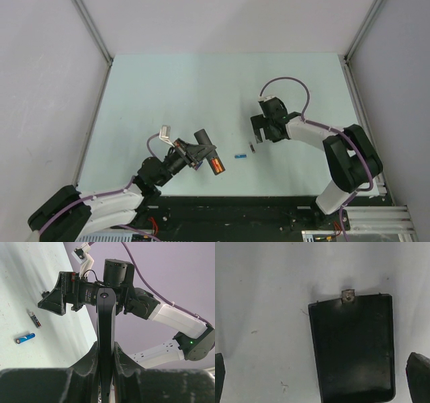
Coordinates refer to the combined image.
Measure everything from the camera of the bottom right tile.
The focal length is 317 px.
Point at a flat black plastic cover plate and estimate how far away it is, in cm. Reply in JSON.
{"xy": [354, 354], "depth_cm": 15.8}
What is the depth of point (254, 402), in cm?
16.5
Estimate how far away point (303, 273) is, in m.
0.144
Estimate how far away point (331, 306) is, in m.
0.149
